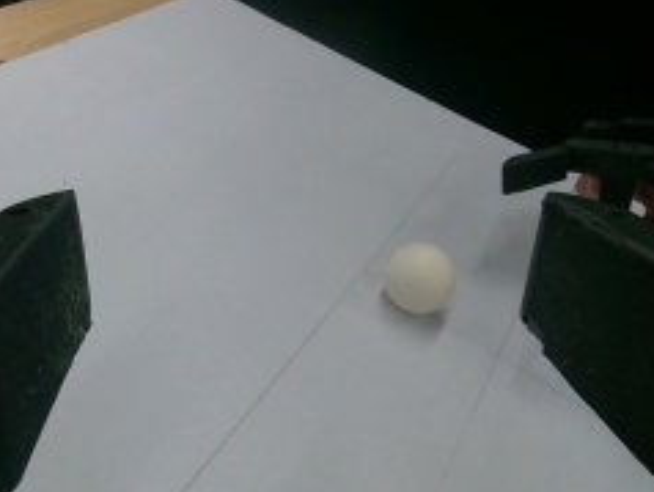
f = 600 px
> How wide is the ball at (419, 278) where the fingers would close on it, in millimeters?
About 40 millimeters.
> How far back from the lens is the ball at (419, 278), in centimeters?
I'd say 32.6 centimeters.
